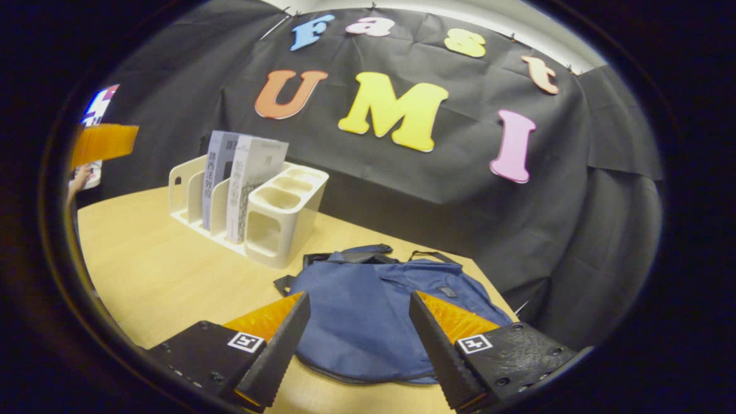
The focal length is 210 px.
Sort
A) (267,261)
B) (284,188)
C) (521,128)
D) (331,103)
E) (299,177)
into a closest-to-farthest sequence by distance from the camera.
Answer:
(267,261), (284,188), (299,177), (521,128), (331,103)

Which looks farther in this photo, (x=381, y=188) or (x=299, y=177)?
(x=381, y=188)

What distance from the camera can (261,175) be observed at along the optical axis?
0.406 meters

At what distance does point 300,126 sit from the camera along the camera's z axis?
0.746 m

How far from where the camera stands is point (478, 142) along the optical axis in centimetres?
61.2

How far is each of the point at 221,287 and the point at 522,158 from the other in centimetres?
91.5

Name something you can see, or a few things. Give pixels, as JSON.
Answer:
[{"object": "schoolbag", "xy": [369, 314]}]

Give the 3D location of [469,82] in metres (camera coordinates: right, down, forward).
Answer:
(0.402, -0.561, 0.597)

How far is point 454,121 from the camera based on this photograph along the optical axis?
63.0 cm

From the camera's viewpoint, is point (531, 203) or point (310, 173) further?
point (531, 203)

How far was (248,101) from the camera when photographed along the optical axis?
2.416 feet

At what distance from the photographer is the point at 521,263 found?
0.642 metres

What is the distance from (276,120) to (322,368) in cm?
94.1

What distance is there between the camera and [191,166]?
384 mm

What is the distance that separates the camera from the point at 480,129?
608mm

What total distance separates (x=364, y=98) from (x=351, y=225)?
0.555 m

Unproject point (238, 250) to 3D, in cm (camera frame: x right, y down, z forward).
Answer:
(-27.2, 10.1, 36.4)

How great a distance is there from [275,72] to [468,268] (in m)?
1.265
